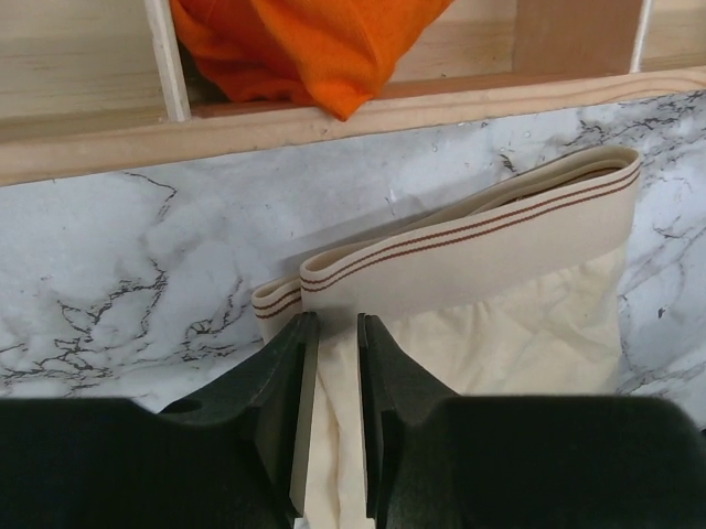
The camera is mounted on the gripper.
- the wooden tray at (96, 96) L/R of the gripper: Left.
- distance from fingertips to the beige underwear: 64 millimeters.
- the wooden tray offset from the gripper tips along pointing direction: 20 millimeters.
